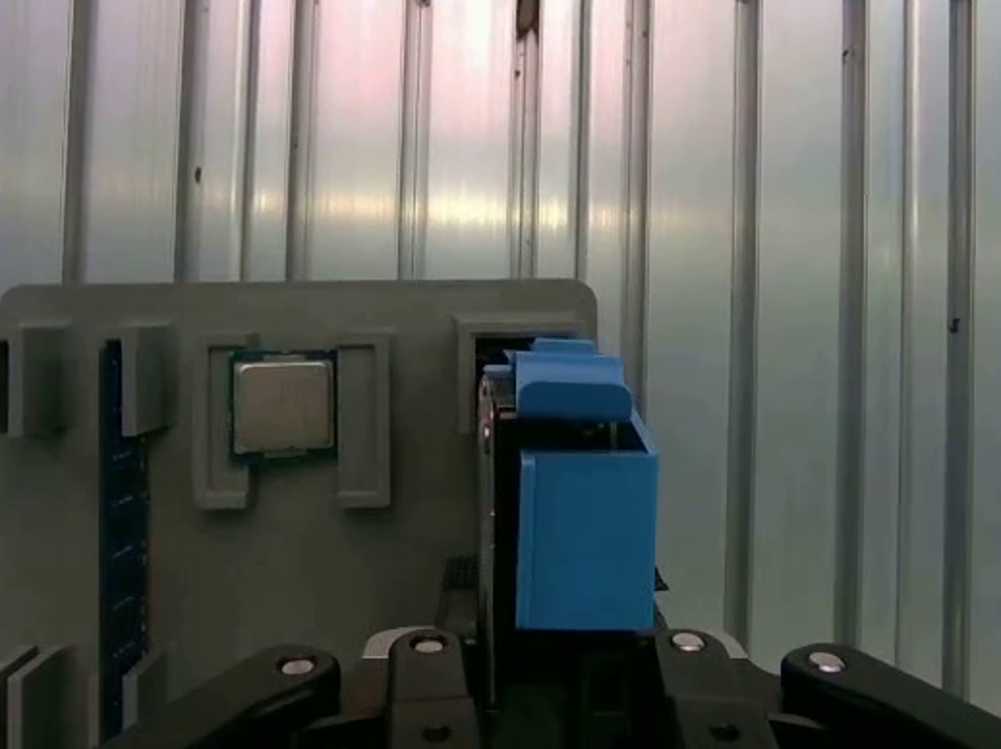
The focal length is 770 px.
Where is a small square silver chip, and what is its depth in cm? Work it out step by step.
Pixel: (283, 392)
Endpoints: (283, 356), (283, 456)
Apparent size = 456 − 356 = 100 px
Physical size ≈ 3.3 cm
Depth = focal length × physical size / apparent size = 770 × 3.3 / 100 = 25.4 cm
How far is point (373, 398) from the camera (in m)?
0.257
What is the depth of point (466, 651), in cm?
11.3
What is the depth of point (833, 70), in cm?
28.1
